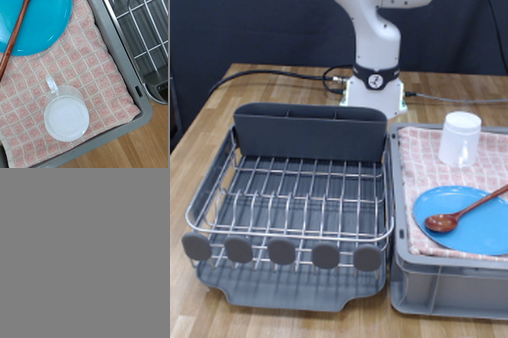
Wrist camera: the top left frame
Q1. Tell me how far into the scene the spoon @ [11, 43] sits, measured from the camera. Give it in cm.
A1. 35.6 cm

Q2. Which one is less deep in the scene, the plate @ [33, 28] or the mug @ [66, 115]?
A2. the mug

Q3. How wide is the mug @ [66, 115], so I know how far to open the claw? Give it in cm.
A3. 6.2 cm

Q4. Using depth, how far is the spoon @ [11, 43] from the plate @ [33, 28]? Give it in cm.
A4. 4.5 cm

